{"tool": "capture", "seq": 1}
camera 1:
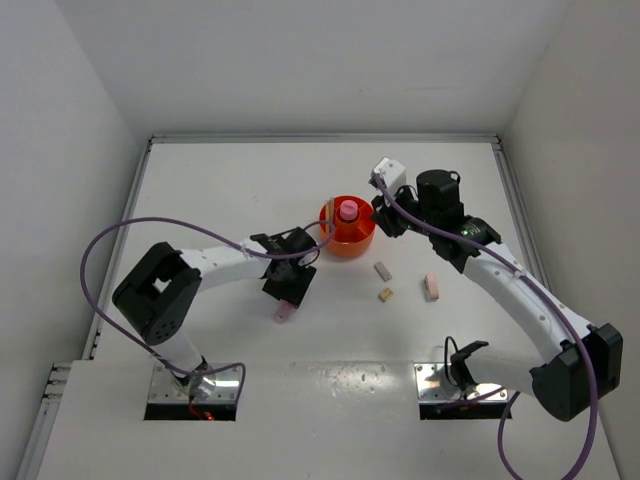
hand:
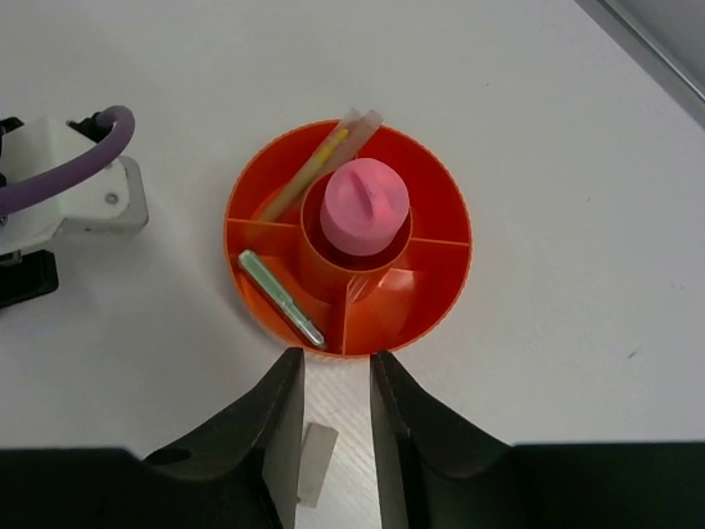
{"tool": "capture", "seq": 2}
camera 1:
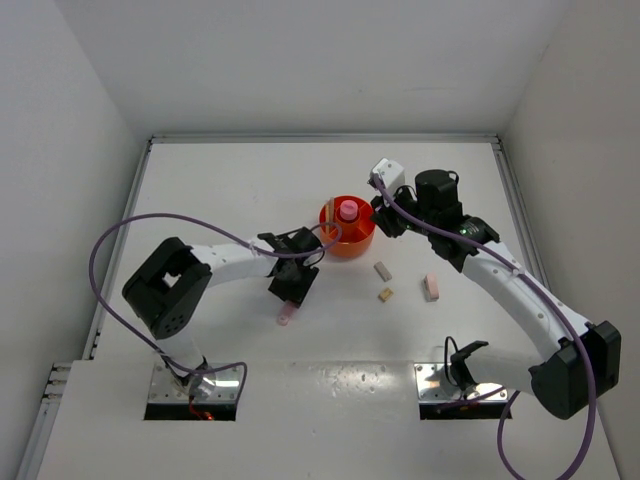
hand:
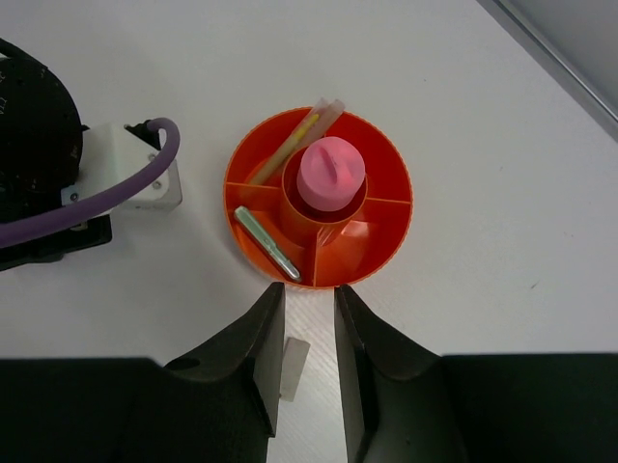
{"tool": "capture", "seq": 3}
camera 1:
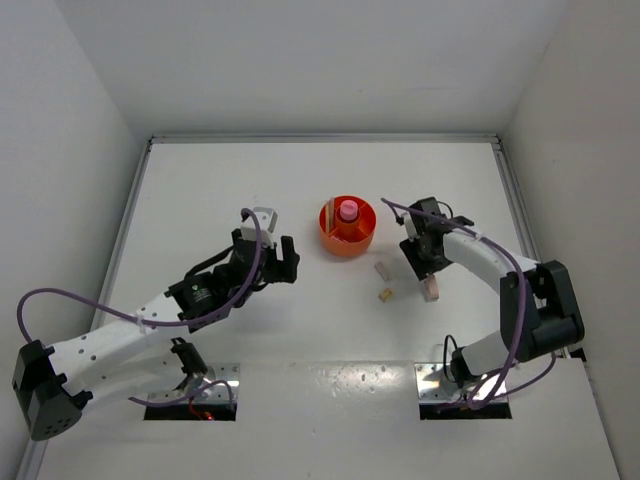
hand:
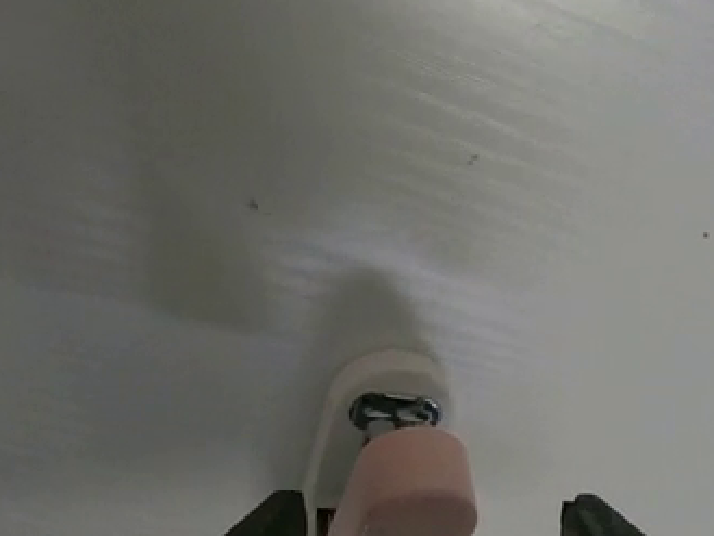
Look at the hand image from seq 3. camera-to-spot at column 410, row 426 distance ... 15.8 centimeters
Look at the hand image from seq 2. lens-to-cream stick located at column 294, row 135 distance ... 31.4 centimeters
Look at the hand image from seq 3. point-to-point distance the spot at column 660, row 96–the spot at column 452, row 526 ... 8.9 centimeters
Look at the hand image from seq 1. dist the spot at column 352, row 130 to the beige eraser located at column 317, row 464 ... 22.6 centimeters
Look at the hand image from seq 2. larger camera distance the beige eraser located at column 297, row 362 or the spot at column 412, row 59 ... the spot at column 412, row 59
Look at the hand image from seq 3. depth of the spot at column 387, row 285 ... 17.0 centimeters
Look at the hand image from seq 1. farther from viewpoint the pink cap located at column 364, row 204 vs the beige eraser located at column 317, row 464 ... the beige eraser
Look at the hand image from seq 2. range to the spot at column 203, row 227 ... 37.2 centimeters
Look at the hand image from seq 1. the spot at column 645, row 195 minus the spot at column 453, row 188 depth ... 13.0 centimeters
